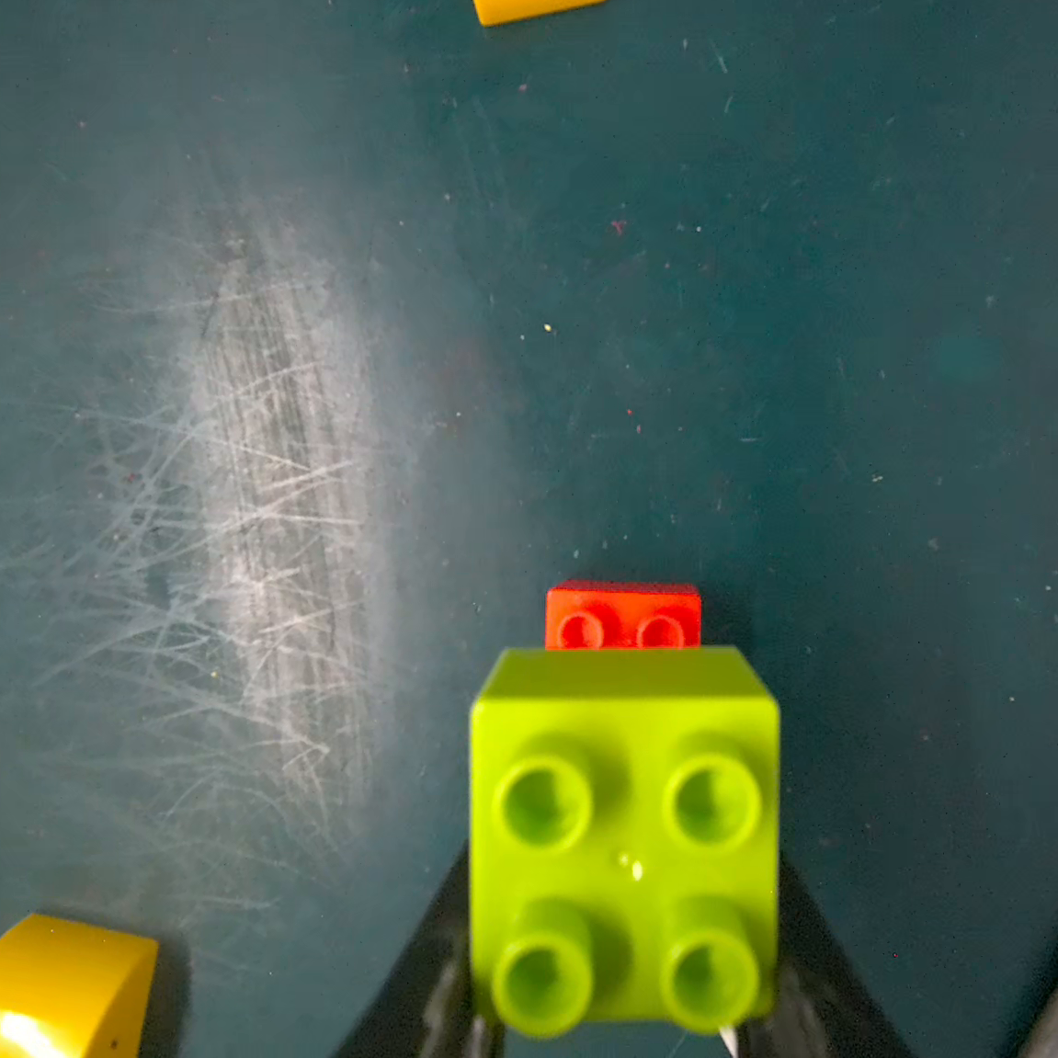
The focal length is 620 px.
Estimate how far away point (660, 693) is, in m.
0.07
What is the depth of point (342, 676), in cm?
14.5
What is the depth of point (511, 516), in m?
0.15
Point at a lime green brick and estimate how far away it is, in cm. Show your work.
Position in the image: (622, 745)
Endpoints: (471, 842), (777, 842)
Apparent size = 777 - 471 = 306 px
True size: about 3.3 cm
Distance = focal length * true size / apparent size = 620 * 3.3 / 306 = 6.7 cm
